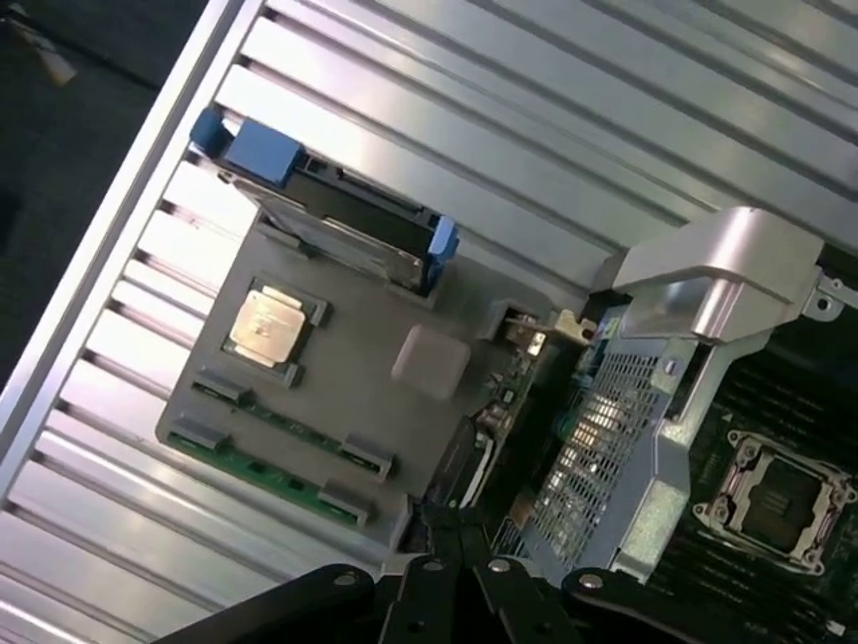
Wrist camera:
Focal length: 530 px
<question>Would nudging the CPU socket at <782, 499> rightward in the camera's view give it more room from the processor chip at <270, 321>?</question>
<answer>Yes.</answer>
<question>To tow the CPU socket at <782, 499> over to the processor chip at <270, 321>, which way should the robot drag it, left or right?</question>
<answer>Left.</answer>
